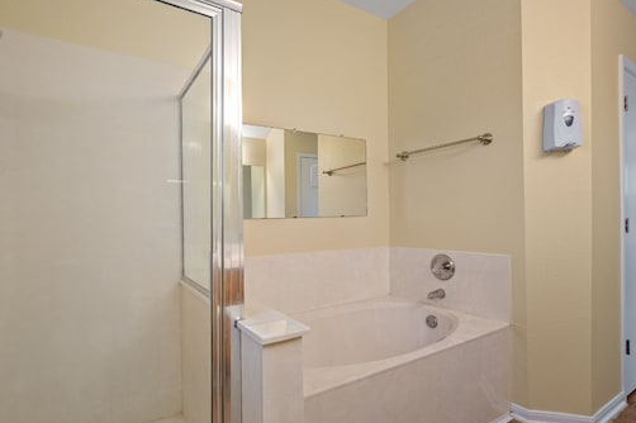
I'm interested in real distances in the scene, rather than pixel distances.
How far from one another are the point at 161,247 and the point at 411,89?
1987 millimetres

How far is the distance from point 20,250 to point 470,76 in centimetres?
257

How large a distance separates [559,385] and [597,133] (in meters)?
1.31

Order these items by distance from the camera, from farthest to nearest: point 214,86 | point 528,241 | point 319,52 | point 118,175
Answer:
point 319,52
point 528,241
point 118,175
point 214,86

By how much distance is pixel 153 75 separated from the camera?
1670 millimetres

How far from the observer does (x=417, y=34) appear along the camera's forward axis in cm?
245

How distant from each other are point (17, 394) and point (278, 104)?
77.8 inches

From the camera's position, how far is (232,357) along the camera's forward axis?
1.12 meters

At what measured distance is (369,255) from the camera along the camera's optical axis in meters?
2.48

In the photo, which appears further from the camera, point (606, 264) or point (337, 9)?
point (337, 9)

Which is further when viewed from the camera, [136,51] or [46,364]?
[136,51]

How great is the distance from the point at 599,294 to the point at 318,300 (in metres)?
1.49

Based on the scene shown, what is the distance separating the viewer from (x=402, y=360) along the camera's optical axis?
1411mm

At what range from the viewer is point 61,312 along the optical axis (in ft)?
4.68

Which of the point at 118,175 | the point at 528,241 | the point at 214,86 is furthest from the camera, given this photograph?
the point at 528,241

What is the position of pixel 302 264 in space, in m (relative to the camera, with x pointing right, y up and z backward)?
(-0.11, -0.34, -2.14)

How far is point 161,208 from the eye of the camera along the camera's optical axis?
5.46ft

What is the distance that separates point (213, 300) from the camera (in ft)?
3.81

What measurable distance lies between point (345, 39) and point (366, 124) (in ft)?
1.98

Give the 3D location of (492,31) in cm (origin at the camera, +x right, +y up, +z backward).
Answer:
(97, 102, -205)

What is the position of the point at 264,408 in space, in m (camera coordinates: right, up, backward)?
(-0.17, -0.60, -0.98)

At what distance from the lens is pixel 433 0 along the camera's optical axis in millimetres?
2351
